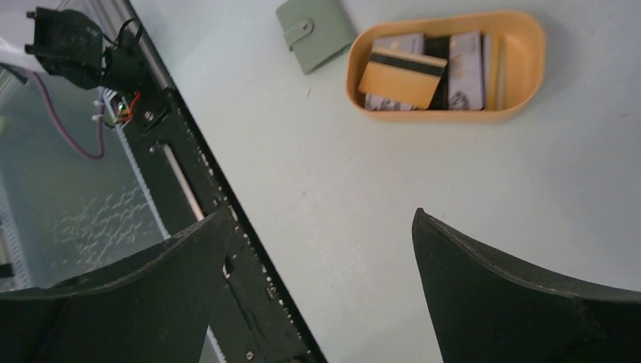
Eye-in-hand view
Prompt: Direction check: does moving the orange tray at (512, 26) to the card holder at (319, 33) mean going left or right in the image?
Response: Left

Prompt: Does a 700 mm forward stroke of the gripper carry the fingertips past the card holder at (319, 33)?
Response: Yes

